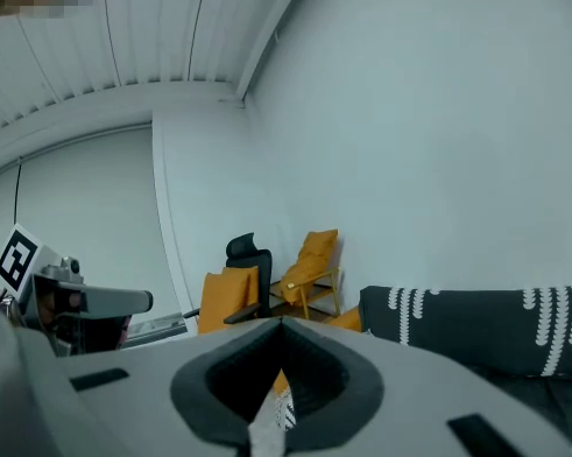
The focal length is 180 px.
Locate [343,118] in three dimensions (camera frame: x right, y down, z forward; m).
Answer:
(0.319, -0.615, 0.871)

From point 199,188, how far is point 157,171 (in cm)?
39.5

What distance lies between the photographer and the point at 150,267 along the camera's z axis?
124.0 centimetres

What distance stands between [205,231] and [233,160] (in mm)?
723

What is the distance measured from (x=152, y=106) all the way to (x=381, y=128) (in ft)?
6.478

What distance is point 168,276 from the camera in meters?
1.285

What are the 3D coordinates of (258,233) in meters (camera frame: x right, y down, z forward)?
(-0.250, 0.046, 1.556)

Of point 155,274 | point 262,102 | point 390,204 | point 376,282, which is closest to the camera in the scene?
point 390,204

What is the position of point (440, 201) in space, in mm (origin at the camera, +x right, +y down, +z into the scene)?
(599, -109, 553)

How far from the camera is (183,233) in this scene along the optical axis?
4.213 feet

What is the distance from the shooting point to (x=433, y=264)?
60.5cm

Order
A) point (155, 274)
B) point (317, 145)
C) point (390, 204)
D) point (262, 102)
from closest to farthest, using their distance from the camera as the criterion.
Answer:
1. point (390, 204)
2. point (317, 145)
3. point (155, 274)
4. point (262, 102)

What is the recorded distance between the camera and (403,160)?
655 millimetres

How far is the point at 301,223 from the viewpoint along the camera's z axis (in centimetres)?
139.3

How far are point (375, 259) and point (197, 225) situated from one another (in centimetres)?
130.2

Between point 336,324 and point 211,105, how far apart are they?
87.29 inches

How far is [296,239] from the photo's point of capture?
148.1cm

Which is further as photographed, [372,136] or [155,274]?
[155,274]

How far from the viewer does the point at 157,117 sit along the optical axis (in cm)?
129.7

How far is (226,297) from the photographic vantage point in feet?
3.351

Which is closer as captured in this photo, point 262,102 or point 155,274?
point 155,274

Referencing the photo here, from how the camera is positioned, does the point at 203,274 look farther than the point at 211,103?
No

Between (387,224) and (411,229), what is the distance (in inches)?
4.84
